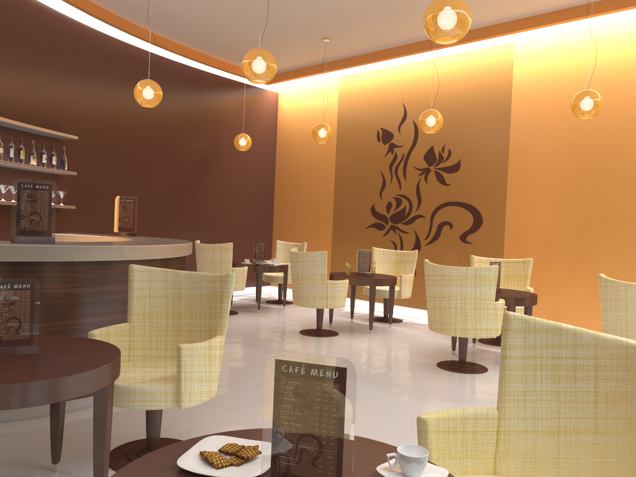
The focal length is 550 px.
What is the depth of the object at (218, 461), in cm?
136.6
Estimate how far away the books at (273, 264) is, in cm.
821.7
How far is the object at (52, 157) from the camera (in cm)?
667.5
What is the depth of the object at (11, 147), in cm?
603.3
